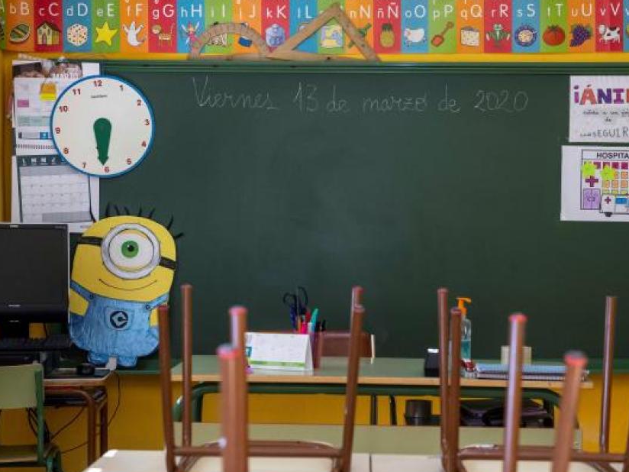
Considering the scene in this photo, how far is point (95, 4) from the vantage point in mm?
4643

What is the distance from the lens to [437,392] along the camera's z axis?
12.6 ft

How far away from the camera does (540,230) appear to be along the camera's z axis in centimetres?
448

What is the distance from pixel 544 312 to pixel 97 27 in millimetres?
2373

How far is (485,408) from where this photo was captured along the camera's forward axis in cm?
374

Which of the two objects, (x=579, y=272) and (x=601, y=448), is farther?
(x=579, y=272)

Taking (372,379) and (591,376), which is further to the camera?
(591,376)

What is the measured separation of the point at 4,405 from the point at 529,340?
2.20 m

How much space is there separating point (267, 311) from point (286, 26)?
1279 mm

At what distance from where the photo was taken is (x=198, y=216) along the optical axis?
15.0 ft

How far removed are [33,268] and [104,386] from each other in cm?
61

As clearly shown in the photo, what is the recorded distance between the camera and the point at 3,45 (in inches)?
182

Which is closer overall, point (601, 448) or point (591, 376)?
point (601, 448)

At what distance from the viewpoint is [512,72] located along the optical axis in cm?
448

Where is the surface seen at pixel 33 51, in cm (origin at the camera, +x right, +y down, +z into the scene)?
(-126, -83, 465)

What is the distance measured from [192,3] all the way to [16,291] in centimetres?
149

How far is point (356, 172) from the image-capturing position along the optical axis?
4536 mm

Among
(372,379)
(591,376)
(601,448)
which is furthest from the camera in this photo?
(591,376)

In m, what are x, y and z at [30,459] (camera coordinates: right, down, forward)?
(-1.05, 0.83, 3.82)

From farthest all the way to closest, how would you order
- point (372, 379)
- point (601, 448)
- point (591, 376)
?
point (591, 376), point (372, 379), point (601, 448)

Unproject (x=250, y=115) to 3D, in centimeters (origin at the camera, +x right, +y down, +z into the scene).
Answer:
(-28, -54, 457)

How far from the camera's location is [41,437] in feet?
12.5

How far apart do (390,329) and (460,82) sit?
45.0 inches
